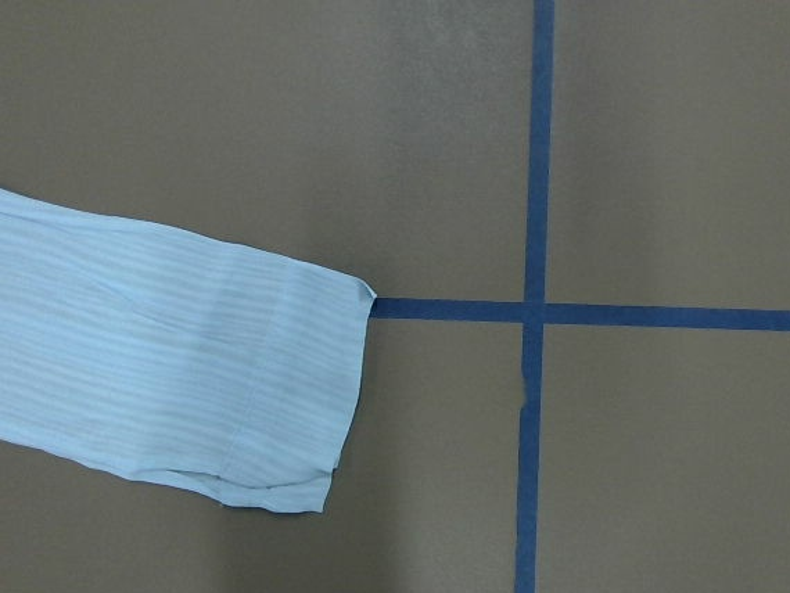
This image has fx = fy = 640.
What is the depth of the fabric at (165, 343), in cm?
31.1
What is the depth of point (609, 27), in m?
0.32
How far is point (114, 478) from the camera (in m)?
0.31
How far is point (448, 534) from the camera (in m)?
0.31
